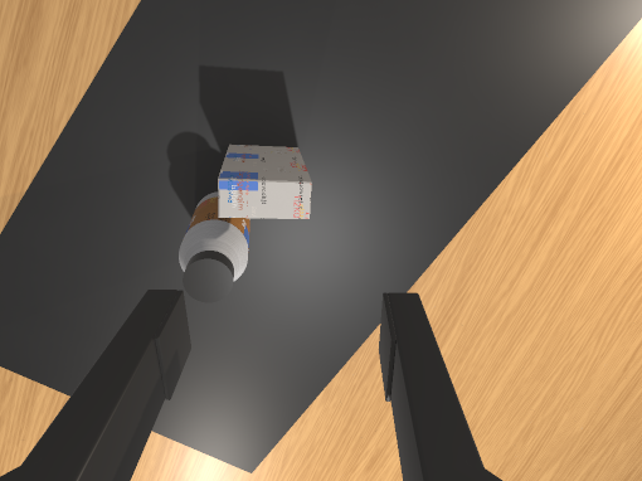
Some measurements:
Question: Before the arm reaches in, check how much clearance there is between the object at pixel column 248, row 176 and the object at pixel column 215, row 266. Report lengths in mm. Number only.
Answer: 16

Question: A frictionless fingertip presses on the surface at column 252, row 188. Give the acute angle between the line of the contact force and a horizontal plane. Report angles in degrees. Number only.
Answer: 89

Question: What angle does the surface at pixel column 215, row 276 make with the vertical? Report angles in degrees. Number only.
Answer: 90

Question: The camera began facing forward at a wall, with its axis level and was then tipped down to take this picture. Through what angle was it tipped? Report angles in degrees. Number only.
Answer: 67

